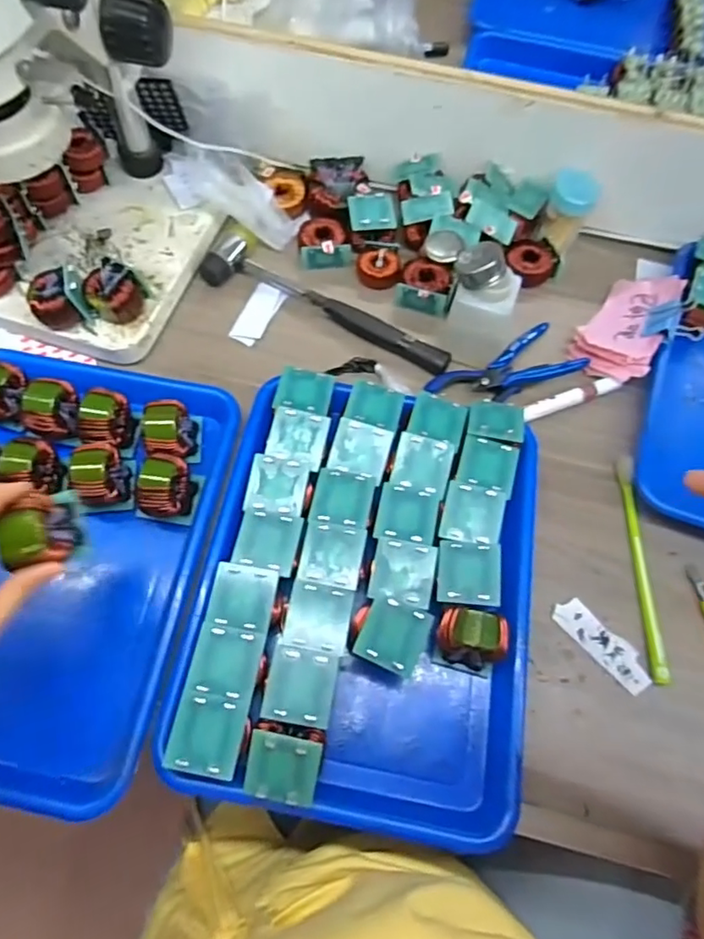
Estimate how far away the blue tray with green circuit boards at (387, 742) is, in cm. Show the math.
Edge pixels: (527, 427), (445, 850)
Real size parallel to the image plane: about 32.6 cm
Size in the image = sqrt((527 - 445)^2 + (850 - 427)^2) = 431 px
Focal length: about 570 px
Distance from the camera = focal length * real size / size in the image = 570 * 32.6 / 431 = 43.1 cm
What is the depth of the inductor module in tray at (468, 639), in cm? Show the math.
Edge pixels: (435, 639), (509, 639)
Real size parallel to the image plane: about 5.4 cm
Size in the image = 509 - 435 = 74 px
Distance from the camera = focal length * real size / size in the image = 570 * 5.4 / 74 = 41.6 cm
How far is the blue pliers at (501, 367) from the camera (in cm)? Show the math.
Edge pixels: (425, 390), (587, 360)
Real size parallel to the image plane: about 15.5 cm
Size in the image = sqrt((587 - 425)^2 + (390 - 360)^2) = 165 px
Distance from the camera = focal length * real size / size in the image = 570 * 15.5 / 165 = 53.5 cm
